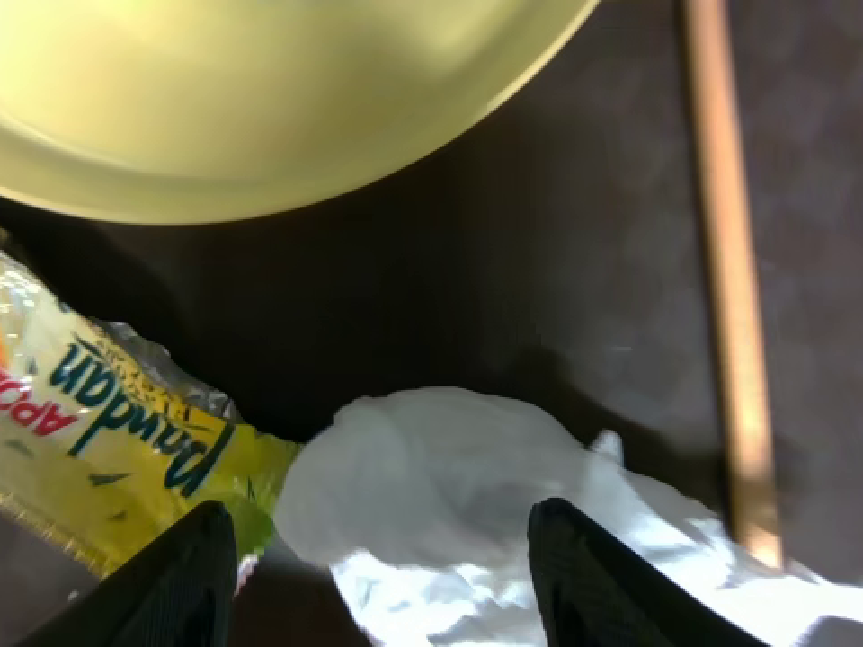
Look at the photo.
Q1. Which is nearer the left edge of the frame, the yellow-green snack wrapper at (x=67, y=405) or the crumpled white tissue at (x=446, y=486)?
(A) the crumpled white tissue
(B) the yellow-green snack wrapper
A1. B

Q2. If the gripper's lateral error is its position minus the yellow-green snack wrapper at (x=67, y=405)'s, with leftward positive in the camera view, is that error negative or positive?
(A) positive
(B) negative
A2. B

